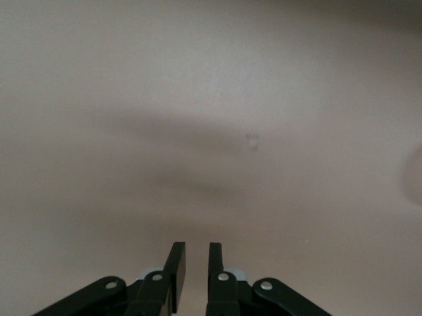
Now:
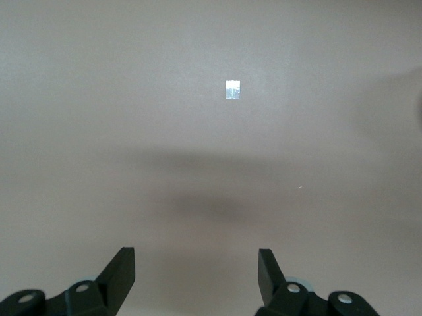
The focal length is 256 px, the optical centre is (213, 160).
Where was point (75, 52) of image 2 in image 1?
[89, 88]
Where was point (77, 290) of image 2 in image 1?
on the gripper
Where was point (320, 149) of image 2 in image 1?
[329, 207]
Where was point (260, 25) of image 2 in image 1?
[287, 83]
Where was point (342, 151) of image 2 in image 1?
[350, 211]
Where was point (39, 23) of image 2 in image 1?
[52, 54]
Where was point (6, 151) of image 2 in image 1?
[4, 182]
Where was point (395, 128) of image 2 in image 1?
[402, 194]
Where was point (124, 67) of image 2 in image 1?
[141, 109]
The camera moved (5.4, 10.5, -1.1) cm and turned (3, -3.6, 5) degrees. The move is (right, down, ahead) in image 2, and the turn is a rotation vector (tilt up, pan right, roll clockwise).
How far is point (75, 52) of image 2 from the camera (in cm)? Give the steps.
Same point in image 1: (89, 88)
Lens distortion: small
Without the rotation = (89, 88) rotated by (-3, 3.6, -5) degrees = (105, 114)
Parallax in y = 114 − 52 = 62 px
Pixels from centre = 114 − 160 = -46 px
Depth = (focal length × move down − pixels from centre × move ahead) / parallax = (256 × 10.5 − (-46) × (-1.1)) / 62 = (2688 − 50.6) / 62 = 2637.4 / 62 = 42.5 cm
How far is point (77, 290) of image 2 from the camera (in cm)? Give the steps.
Same point in image 1: it moves with the camera, so can't triangulate
Estimated depth ≈ 10.6 cm
